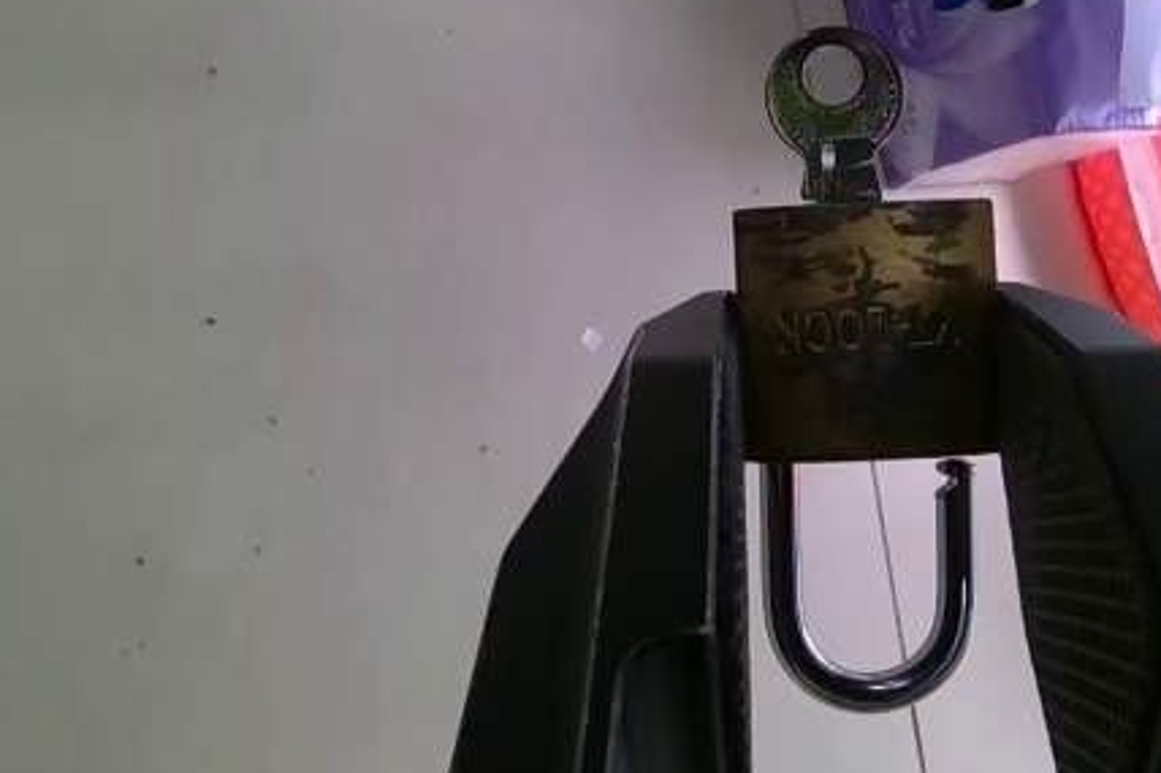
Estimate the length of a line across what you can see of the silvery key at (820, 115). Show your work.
True span ≈ 1.3 cm
Edges: (769, 115), (899, 115)
Apparent span = 899 − 769 = 130 px
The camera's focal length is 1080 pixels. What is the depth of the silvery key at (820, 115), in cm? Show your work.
Distance = focal length × true span / apparent span = 1080 × 1.3 / 130 = 10.8 cm
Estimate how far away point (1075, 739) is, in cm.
7.3
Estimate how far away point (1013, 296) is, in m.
0.095
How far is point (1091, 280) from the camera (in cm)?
45.2
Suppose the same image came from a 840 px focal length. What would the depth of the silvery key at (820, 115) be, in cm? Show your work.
Distance = focal length × true span / apparent span = 840 × 1.3 / 130 = 8.4 cm
